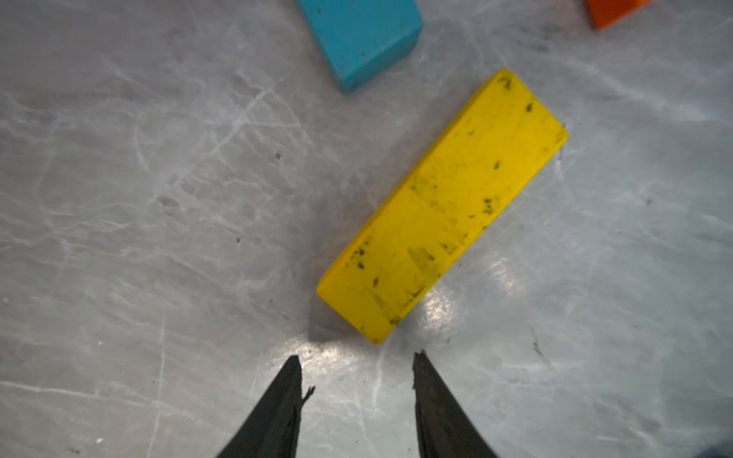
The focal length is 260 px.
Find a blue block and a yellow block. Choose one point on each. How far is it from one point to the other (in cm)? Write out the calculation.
Blue block: at (367, 32), depth: about 7.6 cm
Yellow block: at (502, 137), depth: about 8.2 cm
Offset across the image: about 5.1 cm
Depth offset = 8.2 - 7.6 = 0.6 cm
Straight-line distance = sqrt(offset across the image^2 + depth offset^2) = sqrt(5.1^2 + 0.6^2) = 5.1 cm
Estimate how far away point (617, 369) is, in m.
0.109
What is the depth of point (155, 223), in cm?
10.1
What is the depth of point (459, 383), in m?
0.111
